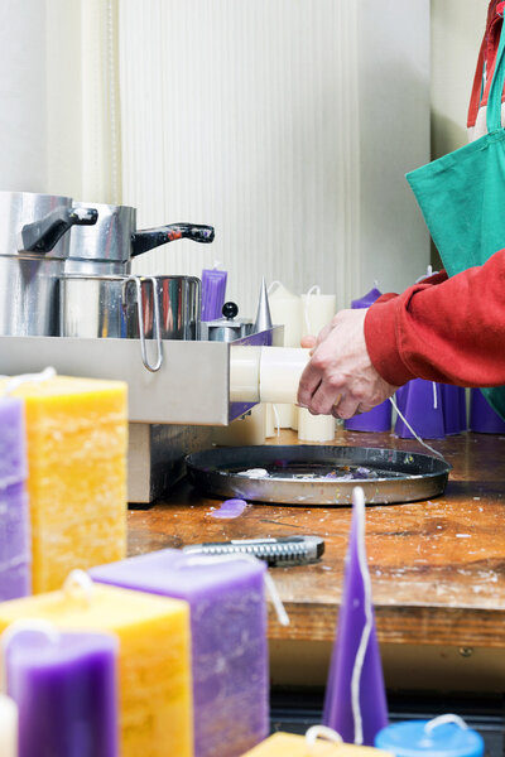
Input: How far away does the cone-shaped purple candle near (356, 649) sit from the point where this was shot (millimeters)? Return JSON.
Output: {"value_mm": 1107}
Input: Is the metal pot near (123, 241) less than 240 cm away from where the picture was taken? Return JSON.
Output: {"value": true}
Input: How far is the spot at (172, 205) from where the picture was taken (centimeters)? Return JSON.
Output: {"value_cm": 267.6}
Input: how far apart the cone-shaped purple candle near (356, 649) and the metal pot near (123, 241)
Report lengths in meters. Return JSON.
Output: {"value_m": 0.831}
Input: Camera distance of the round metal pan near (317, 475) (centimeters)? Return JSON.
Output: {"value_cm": 177.4}
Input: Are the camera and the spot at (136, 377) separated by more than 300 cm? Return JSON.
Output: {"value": false}
